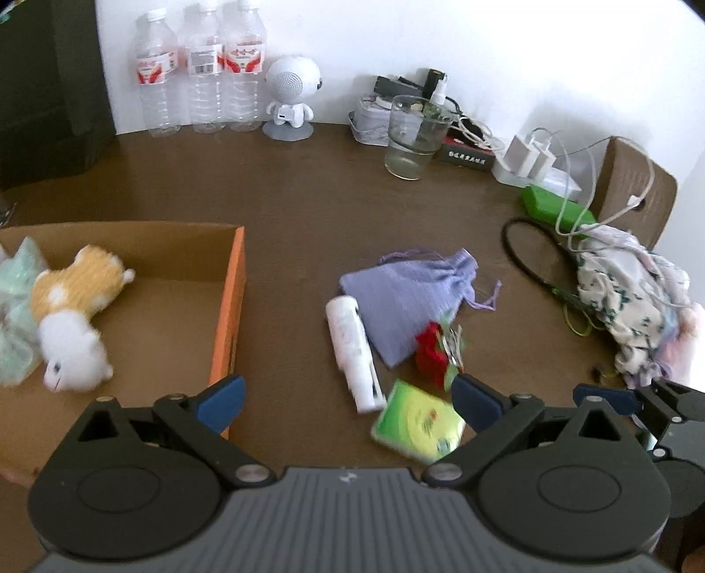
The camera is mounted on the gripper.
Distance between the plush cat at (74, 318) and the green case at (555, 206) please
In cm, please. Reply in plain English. The vector from the plush cat at (74, 318) to the green case at (555, 206) has a length of 64.7 centimetres.
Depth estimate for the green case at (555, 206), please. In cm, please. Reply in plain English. The green case at (555, 206) is at a depth of 45.8 centimetres.
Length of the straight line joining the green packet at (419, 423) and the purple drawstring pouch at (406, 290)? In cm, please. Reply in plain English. Straight-line distance, the green packet at (419, 423) to the purple drawstring pouch at (406, 290): 12.1 centimetres.
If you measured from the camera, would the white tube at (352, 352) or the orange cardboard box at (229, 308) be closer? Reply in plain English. Of the white tube at (352, 352) and the orange cardboard box at (229, 308), nearest the camera position is the orange cardboard box.
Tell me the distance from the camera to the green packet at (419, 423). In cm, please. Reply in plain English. The z-distance from the camera to the green packet at (419, 423) is 23.8 centimetres.
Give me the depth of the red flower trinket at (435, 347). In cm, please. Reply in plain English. From the viewpoint of this photo, the red flower trinket at (435, 347) is 25.6 centimetres away.
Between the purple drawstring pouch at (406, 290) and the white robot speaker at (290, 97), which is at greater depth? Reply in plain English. Between the purple drawstring pouch at (406, 290) and the white robot speaker at (290, 97), the greater distance from the camera belongs to the white robot speaker.
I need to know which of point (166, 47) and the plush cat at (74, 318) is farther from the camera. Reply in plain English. Out of point (166, 47) and the plush cat at (74, 318), the one further from the camera is point (166, 47).
